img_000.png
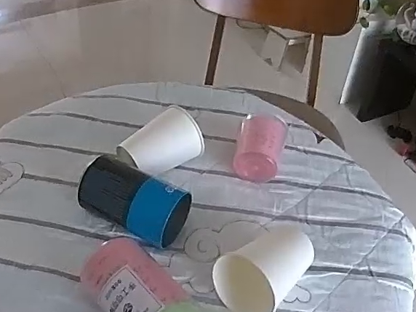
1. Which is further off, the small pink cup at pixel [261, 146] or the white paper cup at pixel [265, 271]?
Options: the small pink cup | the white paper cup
the small pink cup
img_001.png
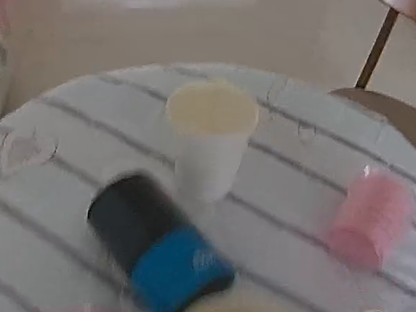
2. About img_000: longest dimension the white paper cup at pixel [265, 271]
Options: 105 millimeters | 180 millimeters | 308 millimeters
105 millimeters
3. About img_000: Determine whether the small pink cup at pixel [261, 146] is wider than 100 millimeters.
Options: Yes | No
No
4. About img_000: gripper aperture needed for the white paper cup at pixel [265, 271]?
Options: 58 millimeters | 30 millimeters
58 millimeters
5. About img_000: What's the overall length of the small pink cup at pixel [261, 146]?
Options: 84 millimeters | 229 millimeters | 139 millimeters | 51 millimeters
84 millimeters
